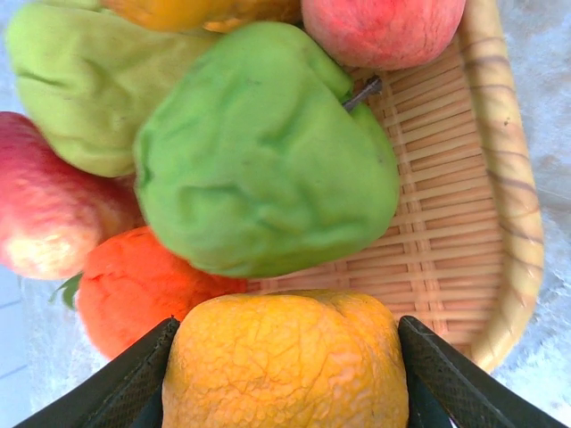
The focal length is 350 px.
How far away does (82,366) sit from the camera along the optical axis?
0.25 meters

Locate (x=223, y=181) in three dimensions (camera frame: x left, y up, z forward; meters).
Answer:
(0.014, 0.008, 0.078)

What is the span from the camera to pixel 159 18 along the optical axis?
8.0cm

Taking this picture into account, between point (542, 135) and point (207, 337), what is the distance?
11.7cm

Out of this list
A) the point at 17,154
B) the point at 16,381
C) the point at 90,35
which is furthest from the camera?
the point at 16,381

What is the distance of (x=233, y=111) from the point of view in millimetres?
77

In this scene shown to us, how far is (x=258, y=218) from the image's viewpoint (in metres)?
0.08

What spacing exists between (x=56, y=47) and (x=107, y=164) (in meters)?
0.04

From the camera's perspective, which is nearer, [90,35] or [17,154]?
[90,35]

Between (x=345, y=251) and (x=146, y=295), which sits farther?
(x=146, y=295)

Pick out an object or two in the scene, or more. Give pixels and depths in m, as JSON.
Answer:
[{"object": "big green fruit", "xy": [263, 152], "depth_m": 0.075}, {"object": "paler green fruit", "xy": [80, 80], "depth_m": 0.108}, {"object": "yellow-orange fruit", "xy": [285, 361], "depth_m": 0.072}, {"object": "red fruit", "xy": [45, 214], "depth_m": 0.127}, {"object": "pinkish fruit", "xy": [384, 27], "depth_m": 0.079}]

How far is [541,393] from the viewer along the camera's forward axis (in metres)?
0.12

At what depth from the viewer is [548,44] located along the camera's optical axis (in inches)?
4.20

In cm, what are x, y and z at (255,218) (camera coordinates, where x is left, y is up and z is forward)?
(0.7, -0.1, 7.9)

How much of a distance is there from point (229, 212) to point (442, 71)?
7.7cm

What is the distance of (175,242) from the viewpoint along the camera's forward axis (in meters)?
0.09

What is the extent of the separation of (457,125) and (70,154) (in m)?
0.13

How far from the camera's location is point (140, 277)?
0.12m
